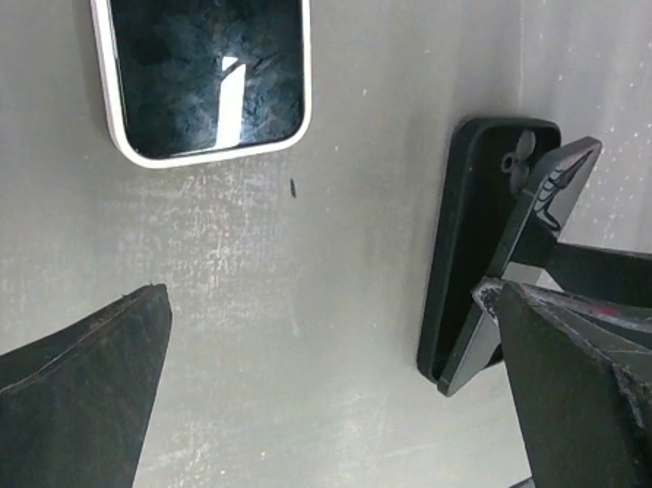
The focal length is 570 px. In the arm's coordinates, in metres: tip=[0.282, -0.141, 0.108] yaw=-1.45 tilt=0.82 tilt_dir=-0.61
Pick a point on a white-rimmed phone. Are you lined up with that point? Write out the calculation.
White-rimmed phone: pixel (203, 13)
Spot straight below the gripper: (196, 218)
Error right in the image ~ 0.003 m
Error up in the image ~ 0.075 m
Image right, in the arm's axes = (cos(yaw), sin(yaw)) = (cos(-1.45), sin(-1.45)) = (0.121, -0.993)
Image up, in the arm's axes = (-sin(yaw), cos(yaw)) = (0.993, 0.121)
Move = error right * image right + error up * image up = 0.003 * (0.121, -0.993) + 0.075 * (0.993, 0.121) = (0.075, 0.006) m
New position = tip + move = (0.282, -0.141) + (0.075, 0.006) = (0.357, -0.135) m
Distance to move = sqrt(0.075**2 + 0.006**2) = 0.075 m
Lined up (within 0.02 m)? 0.075 >= 0.02, so no
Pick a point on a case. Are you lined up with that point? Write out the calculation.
Case: pixel (465, 240)
Spot straight below the gripper: (196, 218)
Error right in the image ~ 0.141 m
Error up in the image ~ -0.033 m
Image right, in the arm's axes = (cos(yaw), sin(yaw)) = (cos(-1.45), sin(-1.45)) = (0.121, -0.993)
Image up, in the arm's axes = (-sin(yaw), cos(yaw)) = (0.993, 0.121)
Move = error right * image right + error up * image up = 0.141 * (0.121, -0.993) + (-0.033) * (0.993, 0.121) = (-0.016, -0.144) m
New position = tip + move = (0.282, -0.141) + (-0.016, -0.144) = (0.266, -0.285) m
Distance to move = sqrt((-0.016)**2 + (-0.144)**2) = 0.145 m
Lined up (within 0.02 m)? 0.145 >= 0.02, so no
